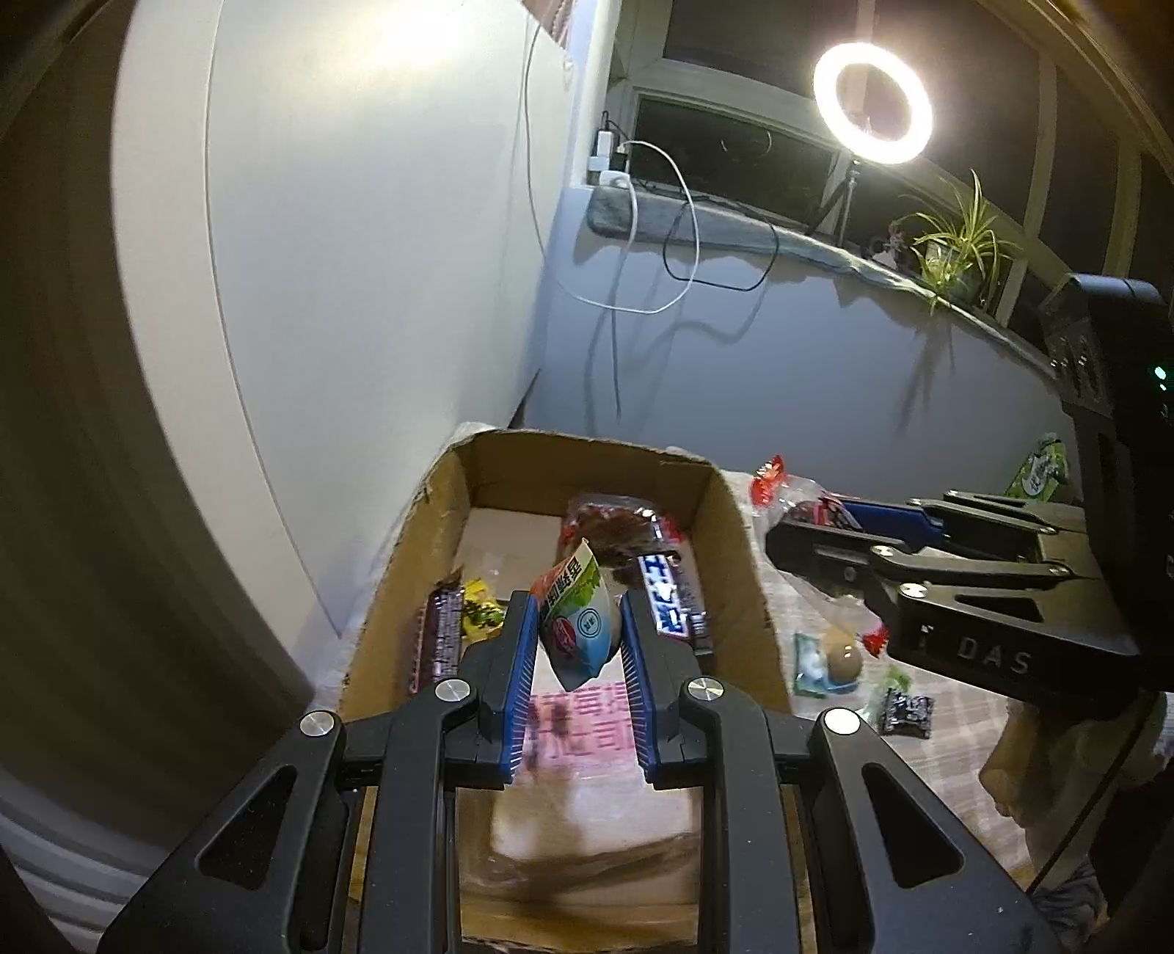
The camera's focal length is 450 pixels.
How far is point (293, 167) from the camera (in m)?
0.110
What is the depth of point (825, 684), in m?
0.224
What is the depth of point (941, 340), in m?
0.594
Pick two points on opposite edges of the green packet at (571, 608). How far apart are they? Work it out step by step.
True span ≈ 3.0 cm
Endpoints: (555, 567), (598, 673)
Apparent span = √((598 - 555)² + (673 - 567)²) = 114 px
